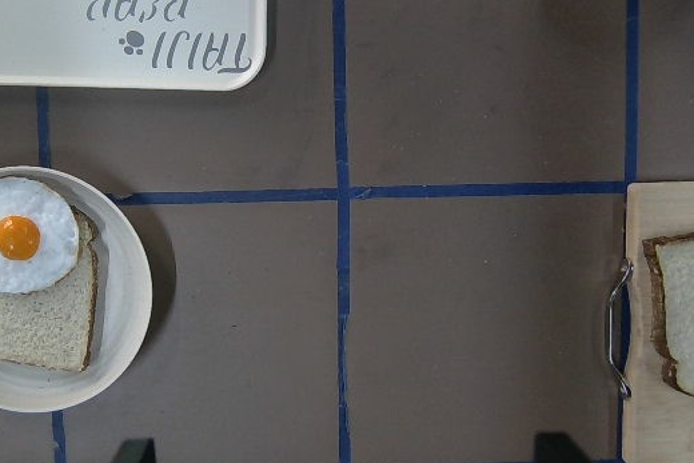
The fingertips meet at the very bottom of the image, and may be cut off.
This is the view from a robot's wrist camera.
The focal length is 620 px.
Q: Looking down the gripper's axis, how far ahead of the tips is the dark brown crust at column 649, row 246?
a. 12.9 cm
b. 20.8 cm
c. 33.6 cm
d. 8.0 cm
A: c
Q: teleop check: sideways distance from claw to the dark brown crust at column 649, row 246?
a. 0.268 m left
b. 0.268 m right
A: b
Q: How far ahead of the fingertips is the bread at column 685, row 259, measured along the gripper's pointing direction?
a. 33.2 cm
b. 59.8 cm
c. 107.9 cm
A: a
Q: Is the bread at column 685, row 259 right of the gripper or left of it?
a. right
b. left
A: a
